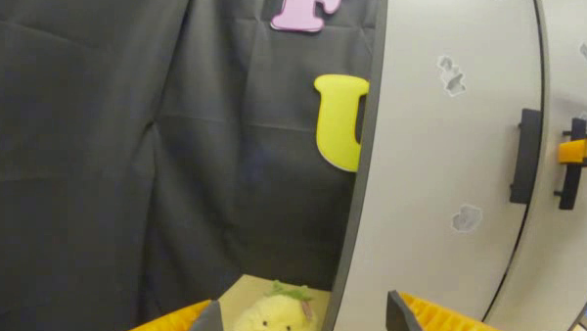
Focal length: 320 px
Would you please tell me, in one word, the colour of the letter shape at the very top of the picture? Pink
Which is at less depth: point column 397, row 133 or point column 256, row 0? It looks like point column 397, row 133 is nearer.
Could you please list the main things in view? Cabinet, dark cloth, letter shapes, plush toy, gripper fingers
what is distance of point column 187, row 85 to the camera Its depth is about 1.000 m.
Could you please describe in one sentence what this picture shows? A gripper faces a pale grey cabinet beside a dark cloth with letter shapes on it, with a yellow plush toy at the bottom.
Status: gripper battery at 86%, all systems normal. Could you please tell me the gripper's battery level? 86%
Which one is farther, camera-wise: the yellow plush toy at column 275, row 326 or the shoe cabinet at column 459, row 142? The yellow plush toy, it's more distant.
